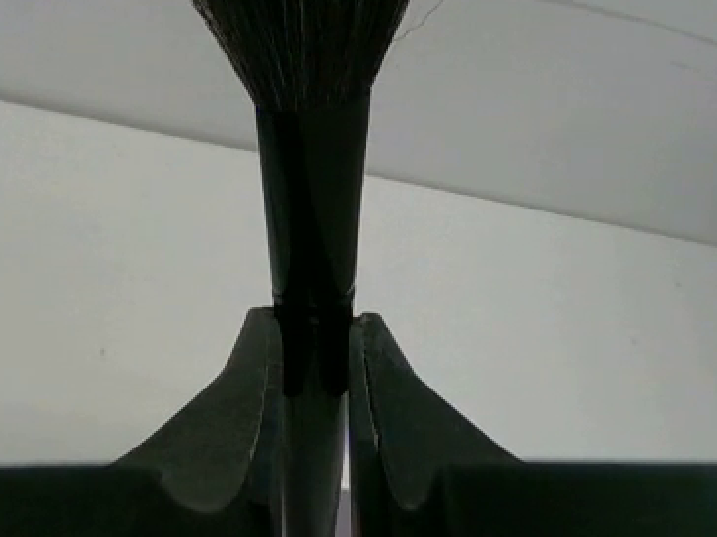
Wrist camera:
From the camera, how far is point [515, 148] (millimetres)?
about 446 mm
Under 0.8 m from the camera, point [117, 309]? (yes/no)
yes
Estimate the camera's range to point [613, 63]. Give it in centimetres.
about 39.7 cm
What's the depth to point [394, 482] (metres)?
about 0.074 m
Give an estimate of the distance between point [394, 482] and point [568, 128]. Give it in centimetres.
about 39.0 cm
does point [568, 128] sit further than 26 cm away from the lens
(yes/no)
yes
